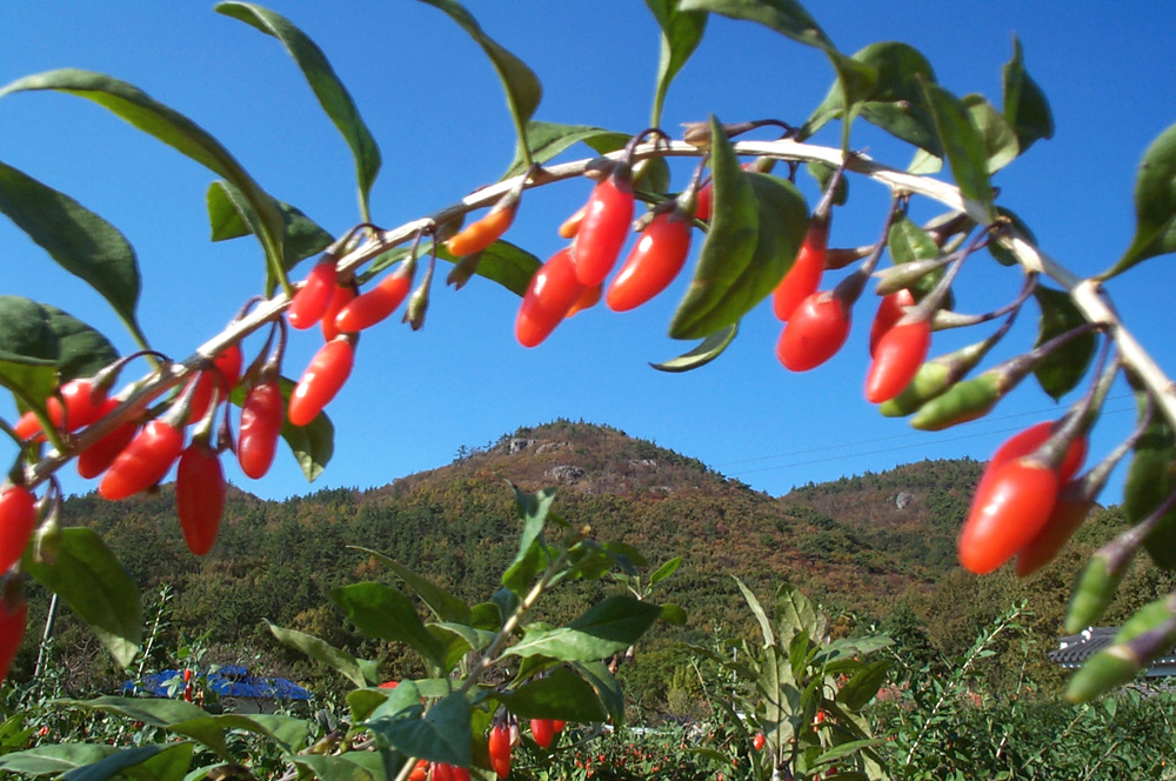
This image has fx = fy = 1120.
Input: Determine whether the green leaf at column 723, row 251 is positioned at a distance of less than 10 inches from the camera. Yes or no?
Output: yes
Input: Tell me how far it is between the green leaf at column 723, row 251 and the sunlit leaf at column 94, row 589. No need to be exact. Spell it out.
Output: six inches
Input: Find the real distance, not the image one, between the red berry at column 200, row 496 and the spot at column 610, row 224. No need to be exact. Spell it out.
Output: four inches
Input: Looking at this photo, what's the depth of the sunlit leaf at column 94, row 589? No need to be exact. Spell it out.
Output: nine inches
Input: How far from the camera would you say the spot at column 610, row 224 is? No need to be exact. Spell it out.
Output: eight inches
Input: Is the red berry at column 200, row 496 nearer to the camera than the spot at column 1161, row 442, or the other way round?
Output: the spot at column 1161, row 442
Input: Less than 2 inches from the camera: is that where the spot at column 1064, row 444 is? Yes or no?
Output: no
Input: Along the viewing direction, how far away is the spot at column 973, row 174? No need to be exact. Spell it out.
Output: seven inches
